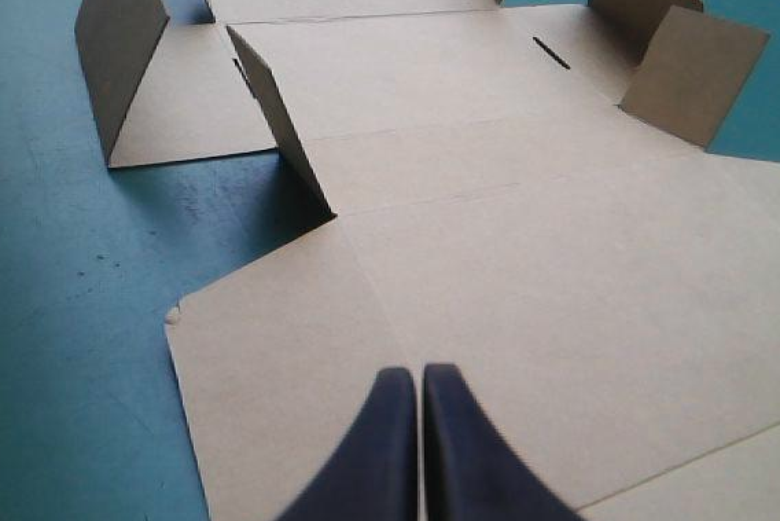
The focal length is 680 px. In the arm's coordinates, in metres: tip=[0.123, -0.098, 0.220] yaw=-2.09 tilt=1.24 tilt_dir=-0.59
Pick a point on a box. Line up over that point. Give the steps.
Box: pixel (528, 257)
Where the gripper would land: below the image
Offset right in the image: about 0.103 m
Offset up in the image: about 0.229 m
Image right, in the arm's axes = (cos(yaw), sin(yaw)) = (cos(-2.09), sin(-2.09)) = (-0.496, -0.868)
Image up, in the arm's axes = (-sin(yaw), cos(yaw)) = (0.868, -0.496)
Move = offset right * image right + offset up * image up = 0.103 * (-0.496, -0.868) + 0.229 * (0.868, -0.496) = (0.148, -0.203) m
Target = tip + move = (0.123, -0.098) + (0.148, -0.203) = (0.271, -0.301) m
Distance to move = sqrt(0.148^2 + (-0.203)^2) = 0.251 m
Lined up before moving (within 0.02 m)? 0.251 >= 0.02, so no
